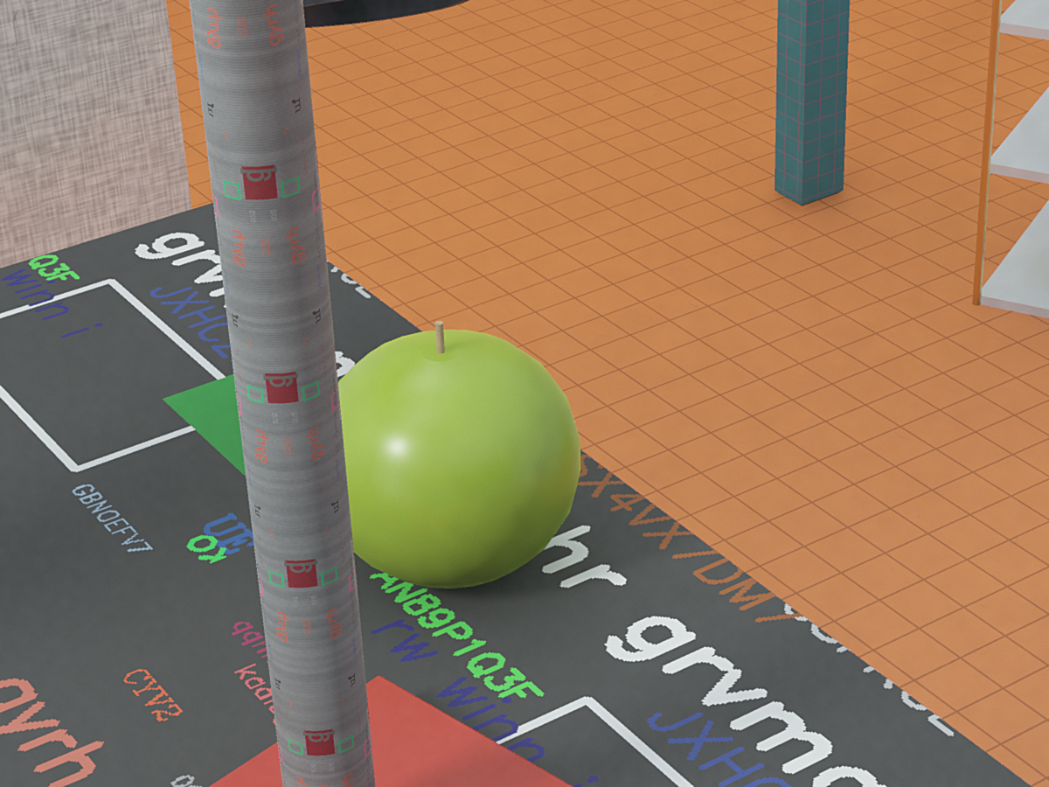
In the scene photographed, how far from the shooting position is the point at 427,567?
716mm

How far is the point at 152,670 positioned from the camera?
28.19 inches

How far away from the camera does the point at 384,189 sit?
101.75 inches

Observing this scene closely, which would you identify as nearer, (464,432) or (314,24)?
(464,432)

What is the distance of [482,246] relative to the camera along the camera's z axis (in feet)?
8.07

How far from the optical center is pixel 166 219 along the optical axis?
98.1 centimetres

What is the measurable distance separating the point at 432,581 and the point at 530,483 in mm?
45

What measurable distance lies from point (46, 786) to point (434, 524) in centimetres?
13.6

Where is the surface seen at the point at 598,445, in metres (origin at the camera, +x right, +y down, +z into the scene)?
(0.067, 0.047, 2.115)

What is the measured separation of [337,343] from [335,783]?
315 mm

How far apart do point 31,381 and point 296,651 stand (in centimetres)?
33.0

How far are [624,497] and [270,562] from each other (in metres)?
0.24

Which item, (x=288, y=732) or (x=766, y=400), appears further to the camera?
(x=766, y=400)

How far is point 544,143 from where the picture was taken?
2.67 meters

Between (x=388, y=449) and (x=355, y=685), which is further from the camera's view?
(x=388, y=449)

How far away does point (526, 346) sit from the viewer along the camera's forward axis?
227.3 centimetres

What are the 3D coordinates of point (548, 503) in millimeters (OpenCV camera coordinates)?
(7, 34, 717)

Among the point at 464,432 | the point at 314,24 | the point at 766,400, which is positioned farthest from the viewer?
the point at 766,400

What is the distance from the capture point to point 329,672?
57.7 centimetres

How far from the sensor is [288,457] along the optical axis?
0.54 m

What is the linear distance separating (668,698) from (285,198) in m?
0.25

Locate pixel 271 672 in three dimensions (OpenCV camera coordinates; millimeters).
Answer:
(-63, 69, 584)

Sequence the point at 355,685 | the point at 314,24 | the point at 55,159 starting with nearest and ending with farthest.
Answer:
1. the point at 355,685
2. the point at 314,24
3. the point at 55,159
